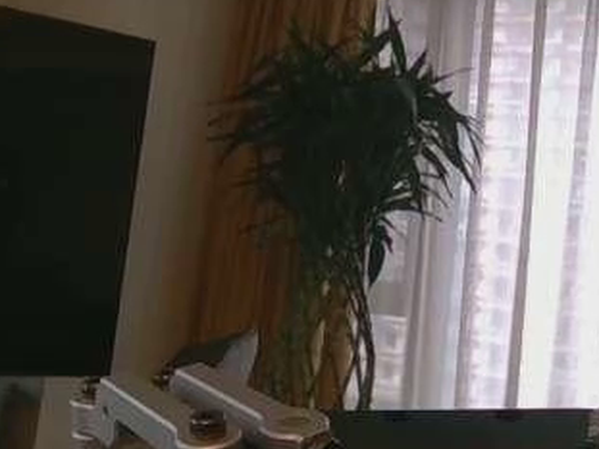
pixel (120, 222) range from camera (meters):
2.12
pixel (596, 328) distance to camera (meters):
2.40
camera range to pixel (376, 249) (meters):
2.18
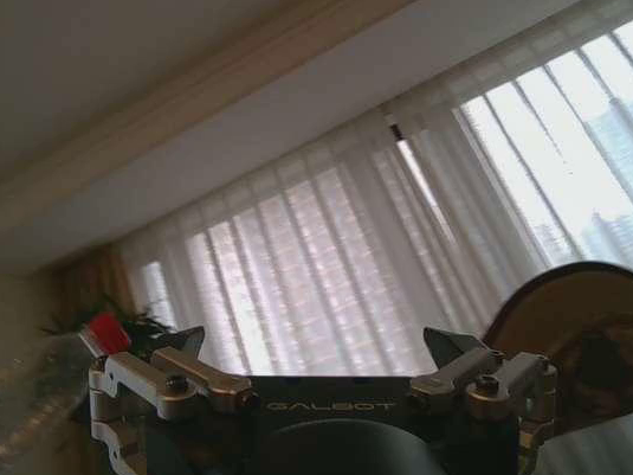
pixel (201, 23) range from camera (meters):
1.88
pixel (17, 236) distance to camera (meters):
2.40
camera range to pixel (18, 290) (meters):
2.78
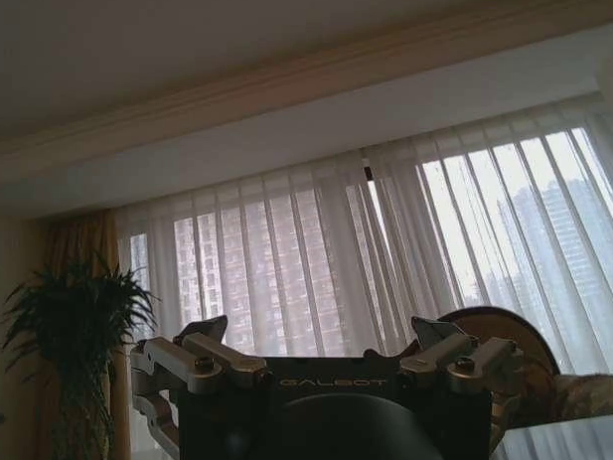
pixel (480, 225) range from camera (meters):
2.59
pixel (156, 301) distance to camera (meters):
2.78
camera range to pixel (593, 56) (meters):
2.10
